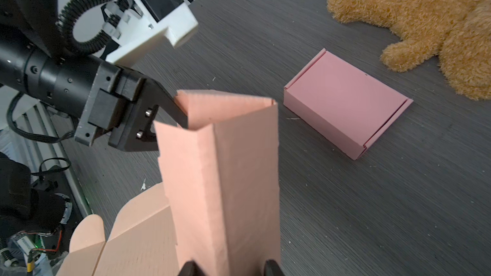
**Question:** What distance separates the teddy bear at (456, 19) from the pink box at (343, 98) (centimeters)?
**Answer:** roughly 19.4 centimeters

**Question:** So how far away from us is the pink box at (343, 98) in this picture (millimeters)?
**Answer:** roughly 333 millimeters

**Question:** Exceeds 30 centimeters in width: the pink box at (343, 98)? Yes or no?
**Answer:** no

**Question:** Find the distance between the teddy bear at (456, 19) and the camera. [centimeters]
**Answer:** roughly 32.1 centimeters

